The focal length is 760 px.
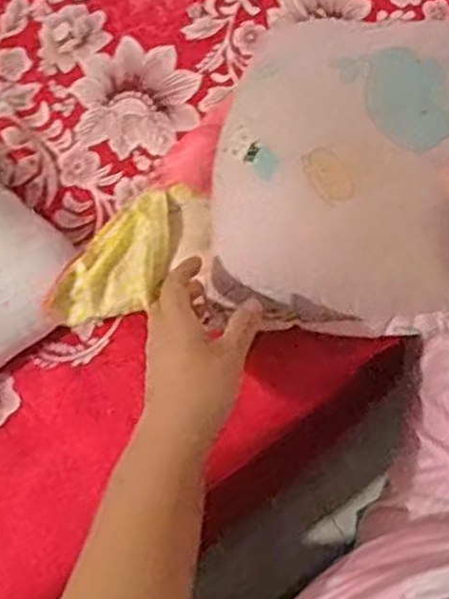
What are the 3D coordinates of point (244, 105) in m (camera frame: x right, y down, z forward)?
(0.017, -0.166, 0.631)

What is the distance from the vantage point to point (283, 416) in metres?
0.643

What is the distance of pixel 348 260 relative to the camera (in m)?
0.590

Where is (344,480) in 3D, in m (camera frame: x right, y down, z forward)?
(0.161, 0.229, 1.029)

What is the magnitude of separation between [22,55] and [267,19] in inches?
9.69

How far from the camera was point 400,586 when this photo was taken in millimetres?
460

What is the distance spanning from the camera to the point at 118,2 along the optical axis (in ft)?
2.502

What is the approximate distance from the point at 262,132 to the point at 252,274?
0.117m

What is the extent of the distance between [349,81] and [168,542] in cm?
38.3

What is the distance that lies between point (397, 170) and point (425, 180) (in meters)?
0.025

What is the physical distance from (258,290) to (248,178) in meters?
0.088

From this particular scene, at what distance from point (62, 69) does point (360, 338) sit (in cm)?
39.0

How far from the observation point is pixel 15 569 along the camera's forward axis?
637mm

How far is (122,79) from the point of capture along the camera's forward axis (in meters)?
0.740

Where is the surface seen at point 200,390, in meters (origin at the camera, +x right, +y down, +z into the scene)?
(-0.012, 0.053, 0.494)

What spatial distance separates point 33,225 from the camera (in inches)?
25.99

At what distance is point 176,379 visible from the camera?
1.620 ft

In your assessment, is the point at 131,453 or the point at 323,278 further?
the point at 323,278

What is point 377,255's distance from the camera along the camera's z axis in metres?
0.589
